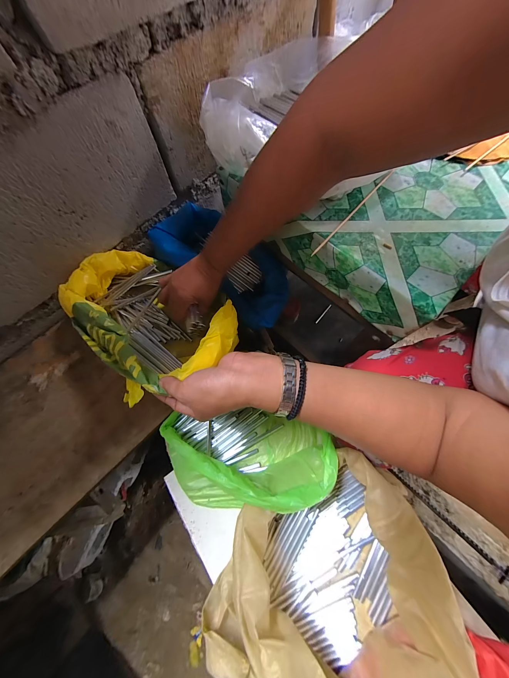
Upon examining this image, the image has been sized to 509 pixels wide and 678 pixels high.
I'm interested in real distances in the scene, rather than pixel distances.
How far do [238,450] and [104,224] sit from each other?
17.83 inches

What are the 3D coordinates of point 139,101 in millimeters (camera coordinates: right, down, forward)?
(-168, -347, 341)

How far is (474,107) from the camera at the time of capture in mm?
157

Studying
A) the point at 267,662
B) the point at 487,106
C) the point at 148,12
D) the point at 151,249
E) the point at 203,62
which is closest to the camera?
the point at 487,106

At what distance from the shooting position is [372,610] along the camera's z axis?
0.947ft

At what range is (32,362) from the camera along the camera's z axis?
0.433 metres

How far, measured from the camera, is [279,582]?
0.983ft

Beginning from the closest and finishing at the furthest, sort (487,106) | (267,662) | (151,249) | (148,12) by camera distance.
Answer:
(487,106) < (267,662) < (148,12) < (151,249)

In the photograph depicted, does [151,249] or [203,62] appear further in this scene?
[151,249]

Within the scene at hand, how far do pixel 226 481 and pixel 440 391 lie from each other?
10.42 inches

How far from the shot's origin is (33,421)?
1.299 feet

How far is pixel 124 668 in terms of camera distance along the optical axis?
1.859ft

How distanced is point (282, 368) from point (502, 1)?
252 millimetres

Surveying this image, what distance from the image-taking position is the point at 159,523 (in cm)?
63.0

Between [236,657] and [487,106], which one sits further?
[236,657]

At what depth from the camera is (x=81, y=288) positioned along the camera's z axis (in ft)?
1.295

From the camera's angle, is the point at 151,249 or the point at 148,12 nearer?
the point at 148,12

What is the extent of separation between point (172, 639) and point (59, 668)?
24.5cm

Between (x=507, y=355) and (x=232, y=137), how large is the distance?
409mm

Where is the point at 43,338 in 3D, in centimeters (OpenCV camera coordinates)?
(-40.5, -0.1, 44.7)

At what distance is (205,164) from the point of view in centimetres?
47.9

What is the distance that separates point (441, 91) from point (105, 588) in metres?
1.087

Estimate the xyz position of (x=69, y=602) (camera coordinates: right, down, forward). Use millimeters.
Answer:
(-458, 650, 576)
